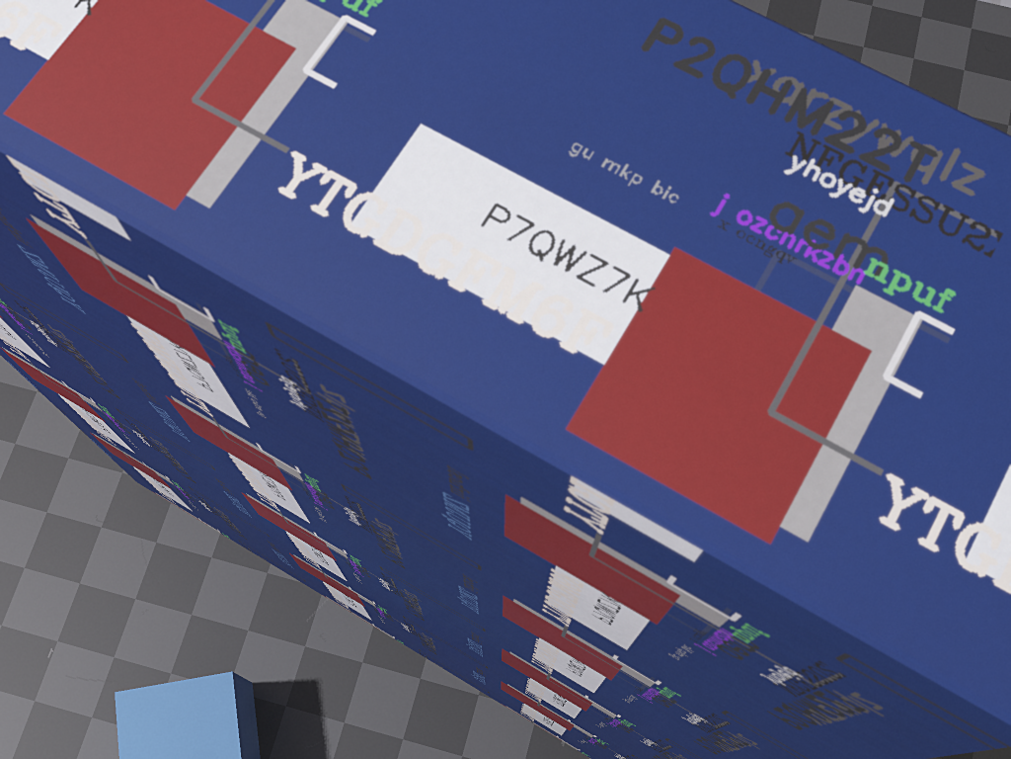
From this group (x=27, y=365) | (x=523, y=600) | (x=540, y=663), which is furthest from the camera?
(x=27, y=365)

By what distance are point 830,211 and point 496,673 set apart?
0.210 metres

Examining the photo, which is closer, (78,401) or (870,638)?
(870,638)

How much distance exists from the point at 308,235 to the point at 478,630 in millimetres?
147

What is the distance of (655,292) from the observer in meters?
0.120

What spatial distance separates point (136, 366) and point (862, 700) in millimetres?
122

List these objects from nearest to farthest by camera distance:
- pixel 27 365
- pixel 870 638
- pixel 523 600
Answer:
pixel 870 638 → pixel 523 600 → pixel 27 365

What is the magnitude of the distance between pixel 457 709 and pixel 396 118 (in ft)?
0.937

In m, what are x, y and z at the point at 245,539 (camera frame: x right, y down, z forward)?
(-0.076, 0.047, 0.367)

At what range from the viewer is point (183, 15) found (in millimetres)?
130

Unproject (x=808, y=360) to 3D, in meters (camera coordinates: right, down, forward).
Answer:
(0.028, -0.002, 0.118)

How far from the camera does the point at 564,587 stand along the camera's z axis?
0.164 meters

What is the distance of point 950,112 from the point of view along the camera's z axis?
12.7 centimetres

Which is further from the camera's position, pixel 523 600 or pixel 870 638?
pixel 523 600

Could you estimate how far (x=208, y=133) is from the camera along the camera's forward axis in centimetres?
12.5

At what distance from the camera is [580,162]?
0.124 meters

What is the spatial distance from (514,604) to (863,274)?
0.314ft

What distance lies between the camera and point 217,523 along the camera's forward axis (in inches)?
14.63

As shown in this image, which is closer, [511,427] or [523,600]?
[511,427]

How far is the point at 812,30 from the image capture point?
46.3cm

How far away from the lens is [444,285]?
0.120 m

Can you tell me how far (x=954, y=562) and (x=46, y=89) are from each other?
0.324 ft

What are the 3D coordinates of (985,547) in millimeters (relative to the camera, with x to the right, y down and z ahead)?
(43, 15, 112)
